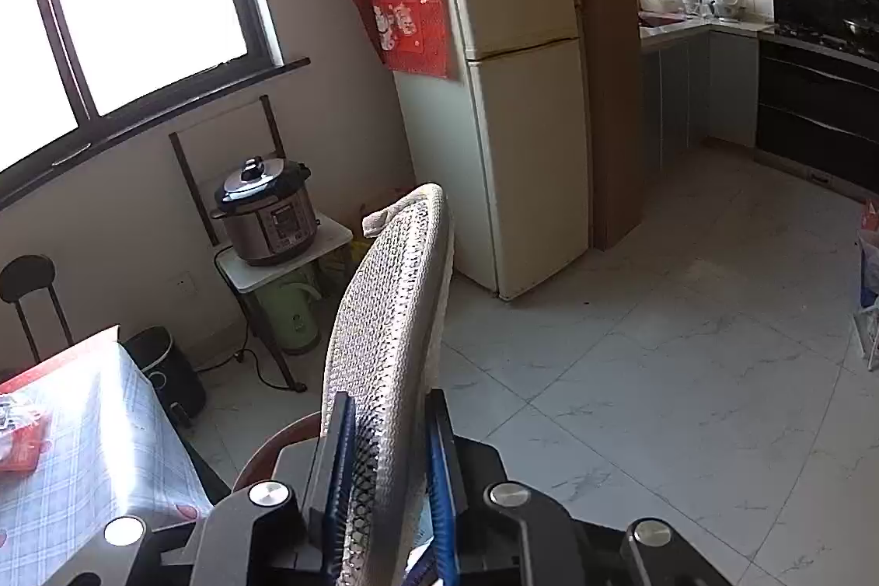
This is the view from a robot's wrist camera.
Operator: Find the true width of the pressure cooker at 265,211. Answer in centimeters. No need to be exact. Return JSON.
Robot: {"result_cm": 27}
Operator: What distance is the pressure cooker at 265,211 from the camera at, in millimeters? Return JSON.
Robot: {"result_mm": 1272}
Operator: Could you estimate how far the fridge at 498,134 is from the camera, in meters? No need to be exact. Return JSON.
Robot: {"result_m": 1.33}
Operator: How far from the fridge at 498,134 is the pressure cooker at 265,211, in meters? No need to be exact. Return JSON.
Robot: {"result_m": 0.70}
